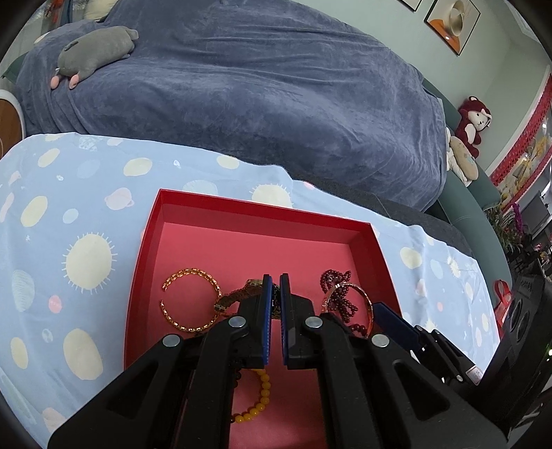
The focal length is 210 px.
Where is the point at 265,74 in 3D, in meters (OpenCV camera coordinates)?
(-0.044, -0.666, 0.782)

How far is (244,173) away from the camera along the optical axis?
29.9cm

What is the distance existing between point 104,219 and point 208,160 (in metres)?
0.169

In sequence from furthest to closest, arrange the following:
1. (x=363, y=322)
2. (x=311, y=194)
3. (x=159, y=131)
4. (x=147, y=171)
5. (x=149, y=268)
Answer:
(x=159, y=131), (x=311, y=194), (x=147, y=171), (x=363, y=322), (x=149, y=268)

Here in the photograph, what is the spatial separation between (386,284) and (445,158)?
1313mm

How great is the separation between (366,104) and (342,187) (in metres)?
0.857

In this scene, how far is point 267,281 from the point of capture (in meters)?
0.112

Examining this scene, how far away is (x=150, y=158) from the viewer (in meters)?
0.259

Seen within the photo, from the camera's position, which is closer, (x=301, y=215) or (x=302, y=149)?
(x=301, y=215)

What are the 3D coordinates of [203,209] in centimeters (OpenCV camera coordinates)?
(-7.0, -1.4, 20.0)

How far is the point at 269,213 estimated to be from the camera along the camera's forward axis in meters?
0.215

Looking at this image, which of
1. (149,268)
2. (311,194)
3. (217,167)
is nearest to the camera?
(149,268)

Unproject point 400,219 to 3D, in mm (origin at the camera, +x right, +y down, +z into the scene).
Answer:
(255, -11, 388)

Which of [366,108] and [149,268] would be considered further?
[366,108]

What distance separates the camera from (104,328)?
124 millimetres

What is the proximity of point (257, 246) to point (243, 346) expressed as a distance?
164mm

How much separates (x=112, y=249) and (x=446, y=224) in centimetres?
74.7

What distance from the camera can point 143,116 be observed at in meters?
0.544

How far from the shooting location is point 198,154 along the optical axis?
0.971 ft

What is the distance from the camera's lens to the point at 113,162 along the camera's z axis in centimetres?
23.0

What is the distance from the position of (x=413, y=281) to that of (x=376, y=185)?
683 millimetres

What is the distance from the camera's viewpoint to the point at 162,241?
0.636 feet

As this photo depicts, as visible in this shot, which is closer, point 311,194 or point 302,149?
point 311,194
